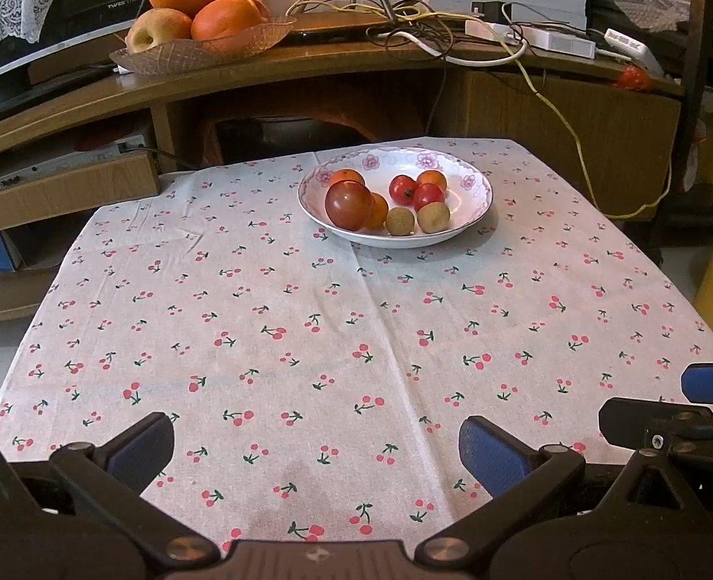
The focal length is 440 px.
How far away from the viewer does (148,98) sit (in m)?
0.437

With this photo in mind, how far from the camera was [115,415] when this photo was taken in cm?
24.6

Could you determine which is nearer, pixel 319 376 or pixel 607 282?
pixel 319 376

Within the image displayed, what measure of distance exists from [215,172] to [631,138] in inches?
25.73

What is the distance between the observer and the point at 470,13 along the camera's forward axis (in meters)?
0.720

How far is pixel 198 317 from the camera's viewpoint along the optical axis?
0.322 meters

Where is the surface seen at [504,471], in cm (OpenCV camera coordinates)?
(4.1, 4.9, 10.8)

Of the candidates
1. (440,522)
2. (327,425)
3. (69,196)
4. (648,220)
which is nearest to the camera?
(440,522)

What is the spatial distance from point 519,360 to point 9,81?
37.81 inches

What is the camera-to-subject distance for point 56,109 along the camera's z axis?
0.429 m

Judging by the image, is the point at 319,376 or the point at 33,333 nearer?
the point at 319,376

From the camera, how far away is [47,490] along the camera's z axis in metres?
0.071

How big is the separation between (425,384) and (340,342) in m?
0.067

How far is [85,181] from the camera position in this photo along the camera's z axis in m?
0.459

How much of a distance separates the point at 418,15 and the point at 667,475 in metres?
0.683

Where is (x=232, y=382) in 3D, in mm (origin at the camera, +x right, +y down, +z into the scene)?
(-80, 60, 272)

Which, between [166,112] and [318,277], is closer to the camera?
[318,277]

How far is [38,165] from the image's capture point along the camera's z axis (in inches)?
18.63

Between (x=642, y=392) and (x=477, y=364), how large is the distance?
12.2 centimetres

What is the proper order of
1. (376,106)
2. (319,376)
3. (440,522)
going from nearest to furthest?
1. (440,522)
2. (319,376)
3. (376,106)

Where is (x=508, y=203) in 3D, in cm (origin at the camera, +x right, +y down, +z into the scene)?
(16.0, -9.1, 43.6)

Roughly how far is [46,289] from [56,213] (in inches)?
6.95

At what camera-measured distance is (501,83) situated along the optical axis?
53.7 cm
